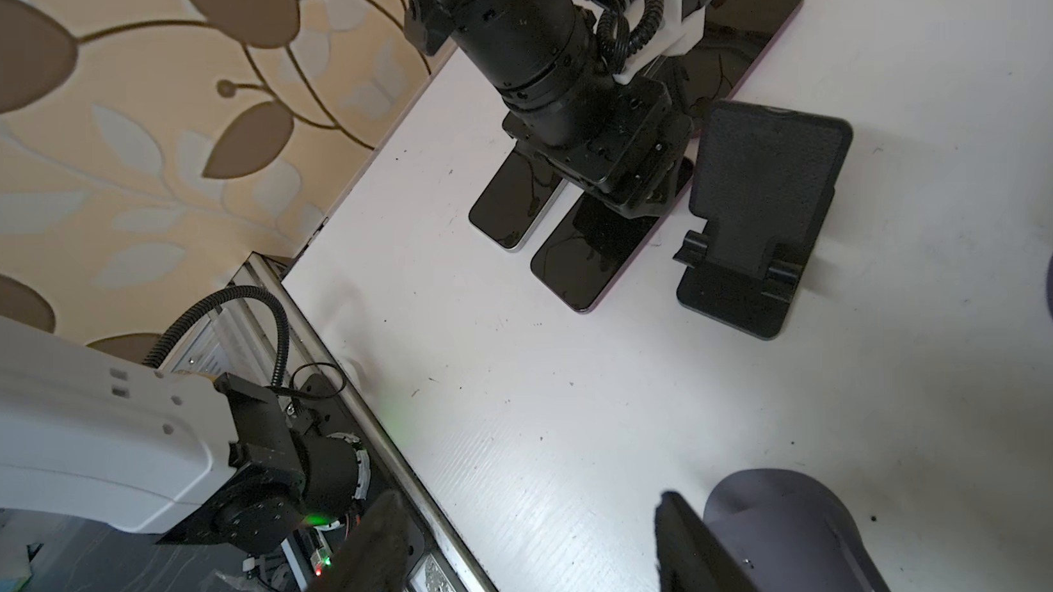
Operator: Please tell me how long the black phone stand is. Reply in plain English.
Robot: Tip to tip, the black phone stand measures about 14 cm.
